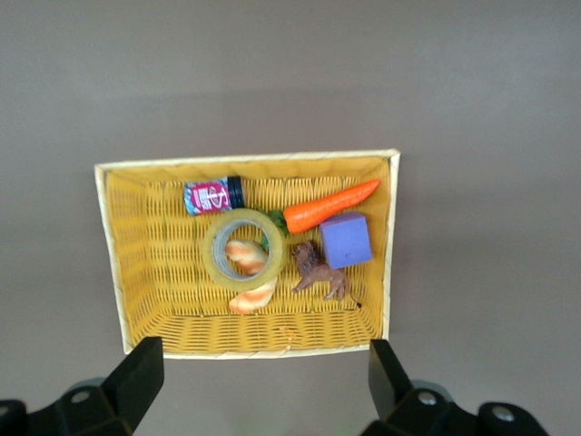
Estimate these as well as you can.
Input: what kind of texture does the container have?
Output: woven, like wicker
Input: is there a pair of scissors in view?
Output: no
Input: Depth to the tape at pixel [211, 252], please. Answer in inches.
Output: Roughly 18.8 inches.
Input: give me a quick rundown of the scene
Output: A yellow woven basket with a pale rim sits on a plain grey surface, seen from above. Inside are a toy carrot, a purple-blue block, a brown toy animal, a roll of tape, a small dark-capped container with a pink and blue label, and a striped tan and white item partly under the tape. Two black gripper fingers show at the bottom of the frame.
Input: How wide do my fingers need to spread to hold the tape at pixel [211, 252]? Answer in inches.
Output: 4.5 inches, roughly.
